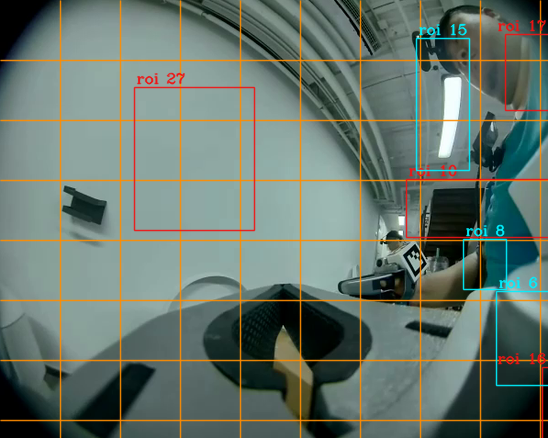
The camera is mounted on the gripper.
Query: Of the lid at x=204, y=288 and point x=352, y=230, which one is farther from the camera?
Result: Point x=352, y=230, I'd say.
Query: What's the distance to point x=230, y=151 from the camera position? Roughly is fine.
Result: The depth is 0.68 m.
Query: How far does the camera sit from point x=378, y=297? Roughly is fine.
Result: It's 0.20 m away.
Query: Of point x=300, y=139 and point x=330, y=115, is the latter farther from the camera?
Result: yes
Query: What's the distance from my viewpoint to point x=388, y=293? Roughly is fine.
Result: Somewhere near 0.20 m.
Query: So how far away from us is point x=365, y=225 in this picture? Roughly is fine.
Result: Estimated at 2.25 m.
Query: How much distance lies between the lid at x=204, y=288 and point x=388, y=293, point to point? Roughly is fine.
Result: About 0.52 m, straight-line.
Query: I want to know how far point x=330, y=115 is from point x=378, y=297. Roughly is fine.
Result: approx 1.68 m
